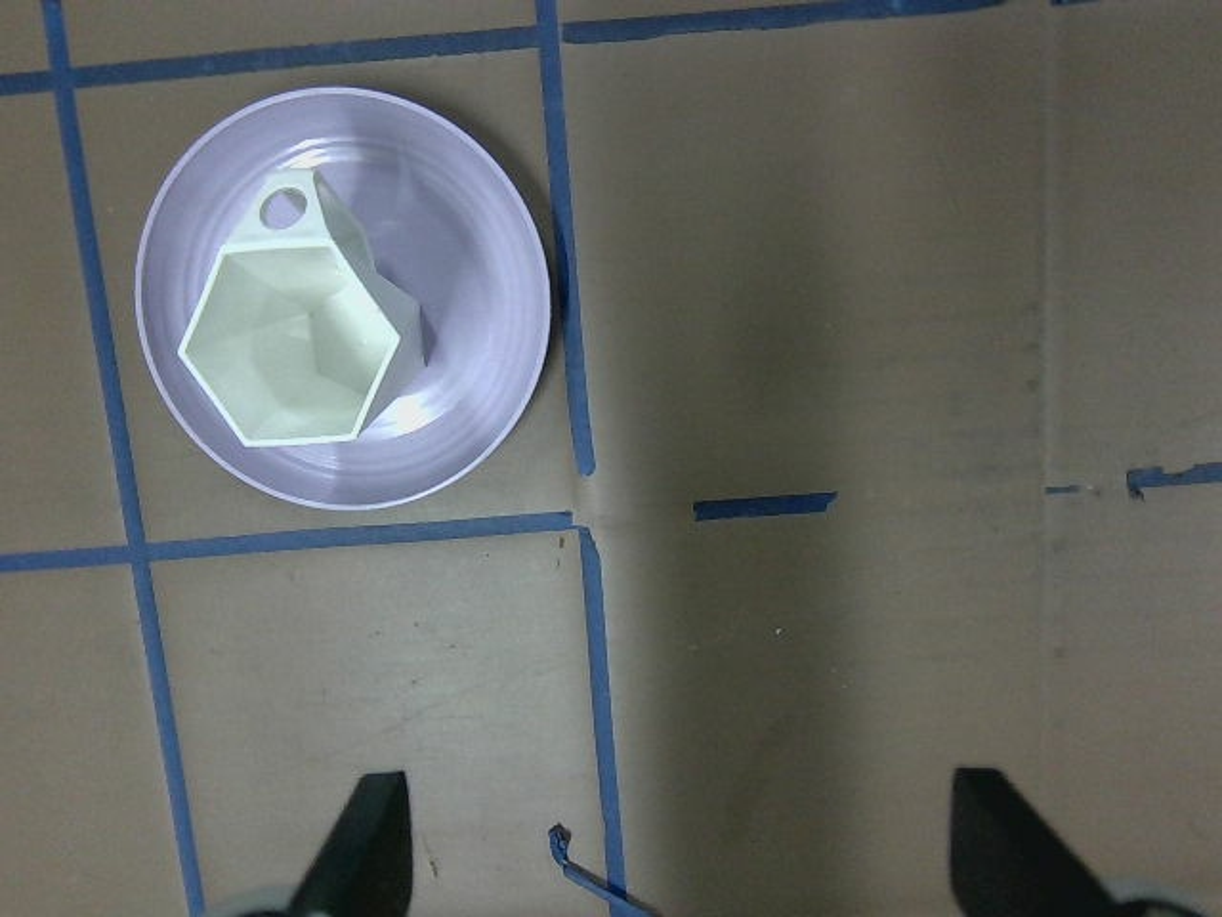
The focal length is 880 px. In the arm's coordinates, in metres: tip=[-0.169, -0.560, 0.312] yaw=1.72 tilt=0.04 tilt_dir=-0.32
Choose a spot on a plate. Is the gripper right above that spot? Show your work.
Plate: at (443, 214)
Going straight down, the gripper lands at: (650, 489)
Gap right in the image ~ -0.103 m
Gap up in the image ~ 0.141 m
Image right, in the arm's axes = (cos(yaw), sin(yaw)) = (cos(1.72), sin(1.72)) = (-0.149, 0.989)
Image up, in the arm's axes = (-sin(yaw), cos(yaw)) = (-0.989, -0.149)
Move = gap right * image right + gap up * image up = -0.103 * (-0.149, 0.989) + 0.141 * (-0.989, -0.149) = (-0.124, -0.123) m
New position = tip + move = (-0.169, -0.560) + (-0.124, -0.123) = (-0.293, -0.683) m
Distance to move = sqrt((-0.124)**2 + (-0.123)**2) = 0.175 m
Lined up (within 0.02 m)? 0.175 >= 0.02, so no
